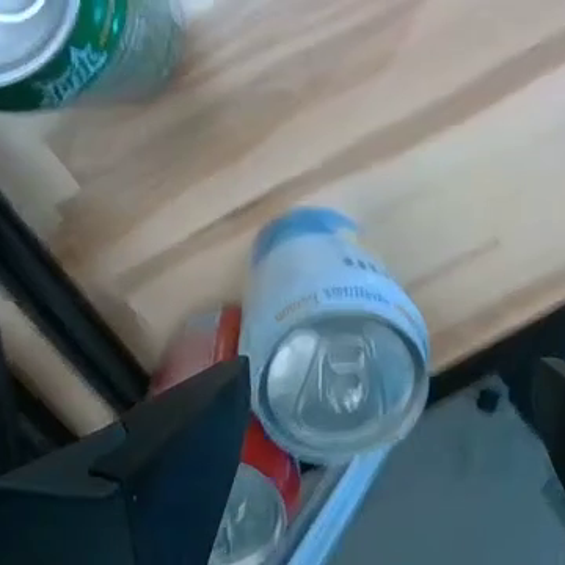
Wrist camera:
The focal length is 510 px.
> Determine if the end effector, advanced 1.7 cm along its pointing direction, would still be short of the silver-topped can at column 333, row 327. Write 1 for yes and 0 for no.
1
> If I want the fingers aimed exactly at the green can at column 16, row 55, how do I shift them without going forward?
Left by 8.5 cm, then up by 6.6 cm.
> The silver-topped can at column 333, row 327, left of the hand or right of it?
Left.
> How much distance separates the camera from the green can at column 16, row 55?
11.5 cm.
